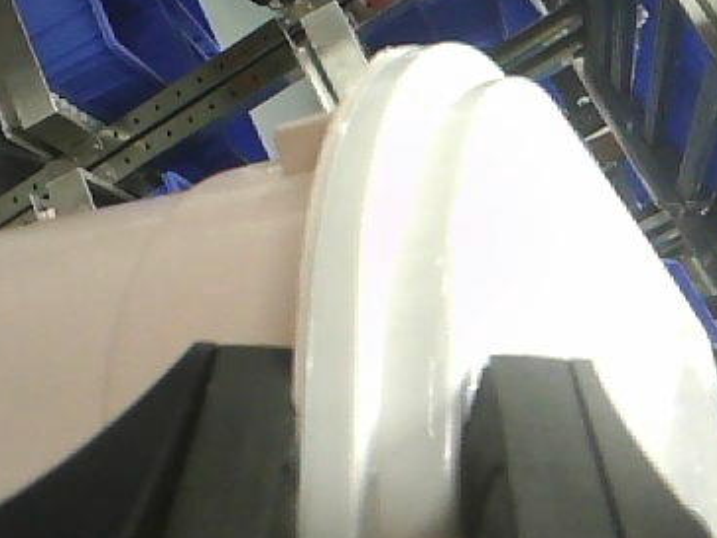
Along the optical axis, point 546,117 lies beyond point 192,489 by 76 mm.
Comparing how far the lid seen at 491,300 and point 698,391 are from the camera, the farther is point 698,391.
The distance from the camera to the white bin seen at 60,379 is 149 mm.
Point 186,448 is at a depth of 93 mm.
Measured from the camera, point 188,391 is 100 mm away.
The depth of point 335,470 is 100 mm.
Taking depth into account, point 188,391 and the white bin seen at 60,379 are 57 mm apart.
